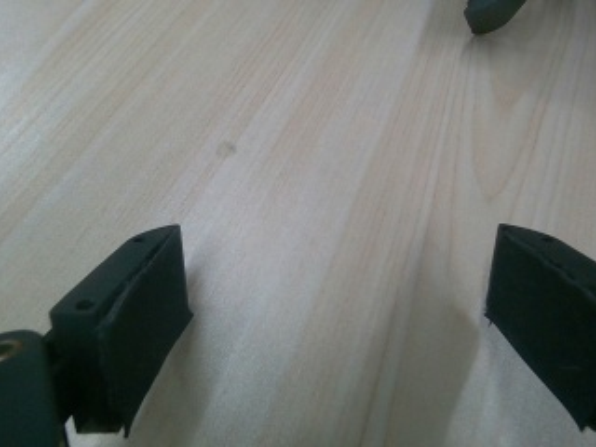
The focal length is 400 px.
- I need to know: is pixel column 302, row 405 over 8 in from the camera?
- No
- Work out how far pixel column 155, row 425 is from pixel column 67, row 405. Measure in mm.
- approx 33 mm
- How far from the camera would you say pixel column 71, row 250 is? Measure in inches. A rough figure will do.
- About 4 in.
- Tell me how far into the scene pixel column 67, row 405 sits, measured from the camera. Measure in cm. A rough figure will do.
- It's 6 cm away.
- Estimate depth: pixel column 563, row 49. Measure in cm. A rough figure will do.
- Around 17 cm.
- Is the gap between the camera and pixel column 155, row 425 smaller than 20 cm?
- Yes
